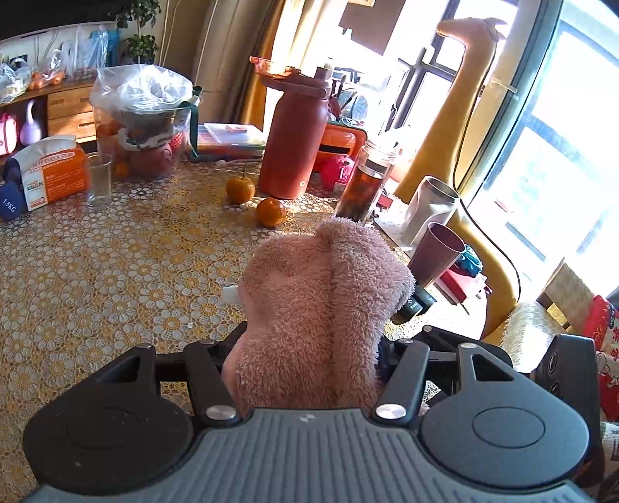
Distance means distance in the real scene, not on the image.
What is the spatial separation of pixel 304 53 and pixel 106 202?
154.5 centimetres

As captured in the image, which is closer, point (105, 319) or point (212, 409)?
point (212, 409)

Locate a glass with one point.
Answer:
(99,180)

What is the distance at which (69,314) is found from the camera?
241 millimetres

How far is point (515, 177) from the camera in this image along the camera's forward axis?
2.00 meters

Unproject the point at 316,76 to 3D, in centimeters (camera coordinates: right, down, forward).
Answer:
(1.7, -32.0, 44.1)

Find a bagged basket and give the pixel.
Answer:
(143, 120)

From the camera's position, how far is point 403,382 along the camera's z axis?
0.232 ft

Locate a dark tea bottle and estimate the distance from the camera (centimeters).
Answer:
[364, 190], 47.5 centimeters

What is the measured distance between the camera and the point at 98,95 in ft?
1.05

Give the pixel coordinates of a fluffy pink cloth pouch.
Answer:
[325, 310]

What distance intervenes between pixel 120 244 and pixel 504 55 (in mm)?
1389

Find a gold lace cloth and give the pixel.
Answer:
(116,271)

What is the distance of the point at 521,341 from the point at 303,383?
30.33 inches

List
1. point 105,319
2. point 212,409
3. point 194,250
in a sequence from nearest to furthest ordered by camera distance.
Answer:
1. point 212,409
2. point 105,319
3. point 194,250

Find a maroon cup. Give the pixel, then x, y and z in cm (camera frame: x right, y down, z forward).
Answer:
(437, 252), at (20.6, -0.9, 42.3)

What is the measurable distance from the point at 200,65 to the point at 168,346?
1722 millimetres

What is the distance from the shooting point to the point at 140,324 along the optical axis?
273mm

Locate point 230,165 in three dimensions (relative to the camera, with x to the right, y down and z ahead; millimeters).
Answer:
(-170, -208, 609)

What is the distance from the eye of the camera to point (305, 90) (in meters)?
0.42

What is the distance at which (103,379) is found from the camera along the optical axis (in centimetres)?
6.5

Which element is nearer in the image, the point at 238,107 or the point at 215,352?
the point at 215,352

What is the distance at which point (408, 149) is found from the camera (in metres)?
2.61
